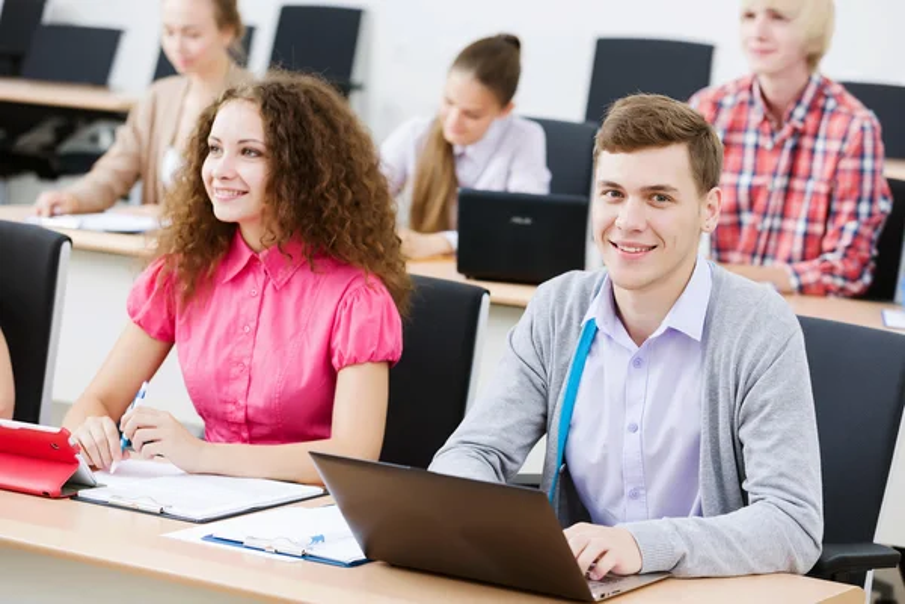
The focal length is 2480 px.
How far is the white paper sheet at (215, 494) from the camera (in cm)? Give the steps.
Edge pixels: (77, 496), (323, 491)
Actual size: about 33.9 cm
Apparent size = sqrt((323 - 77)^2 + (496 - 491)^2) = 246 px
Distance from the camera = focal length * actual size / apparent size = 2480 * 33.9 / 246 = 341.8 cm
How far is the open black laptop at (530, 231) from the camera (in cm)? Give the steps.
Edge pixels: (457, 235), (587, 235)
Actual size: about 24.8 cm
Apparent size = 587 - 457 = 130 px
Distance from the camera = focal length * actual size / apparent size = 2480 * 24.8 / 130 = 473.1 cm
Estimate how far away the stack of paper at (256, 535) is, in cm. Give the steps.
Edge pixels: (168, 534), (368, 560)
Actual size: about 26.1 cm
Apparent size = sqrt((368 - 168)^2 + (560 - 534)^2) = 202 px
Distance from the camera = focal length * actual size / apparent size = 2480 * 26.1 / 202 = 320.4 cm
